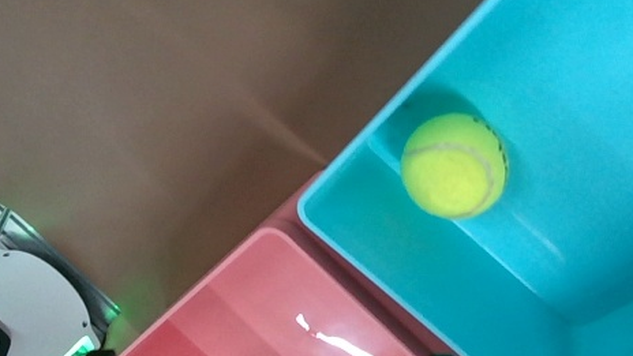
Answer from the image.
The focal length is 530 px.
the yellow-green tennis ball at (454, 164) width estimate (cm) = 6.4
